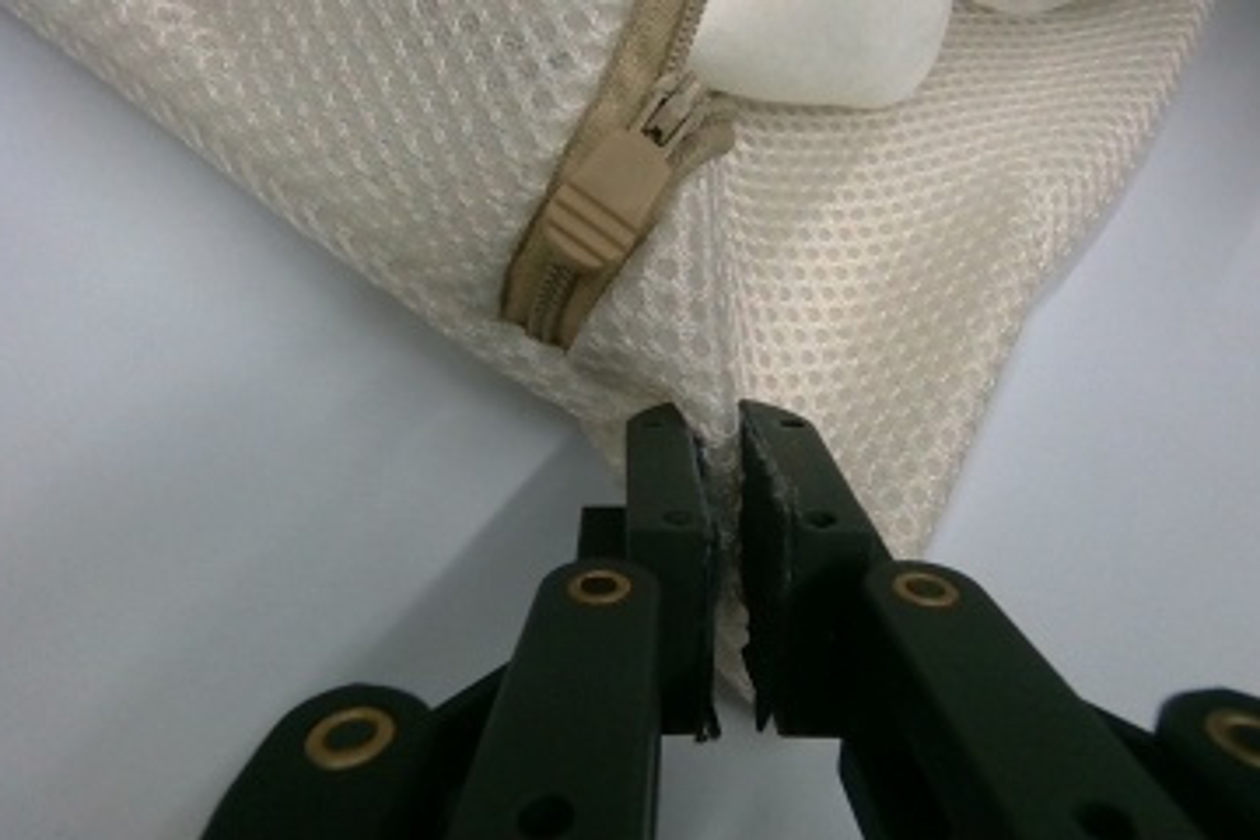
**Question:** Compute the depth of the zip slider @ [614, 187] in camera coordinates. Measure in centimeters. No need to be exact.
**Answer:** 9 centimeters.

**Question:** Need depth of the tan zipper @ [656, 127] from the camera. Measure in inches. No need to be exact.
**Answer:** 3 inches.

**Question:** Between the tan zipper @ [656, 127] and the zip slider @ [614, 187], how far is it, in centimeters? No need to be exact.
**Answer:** 1 centimeter.

